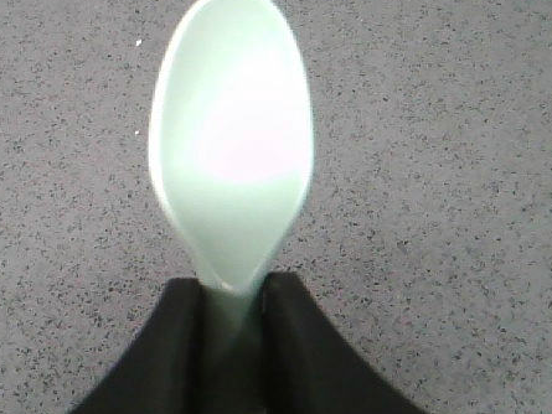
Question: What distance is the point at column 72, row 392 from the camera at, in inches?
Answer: 14 inches

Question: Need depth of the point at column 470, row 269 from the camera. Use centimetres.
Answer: 40 centimetres

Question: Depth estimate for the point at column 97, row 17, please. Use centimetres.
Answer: 45 centimetres

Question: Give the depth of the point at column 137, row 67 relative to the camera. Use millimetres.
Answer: 440 millimetres

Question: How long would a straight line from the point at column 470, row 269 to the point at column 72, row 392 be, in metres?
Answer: 0.25 metres

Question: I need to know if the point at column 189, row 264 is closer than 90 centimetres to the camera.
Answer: yes

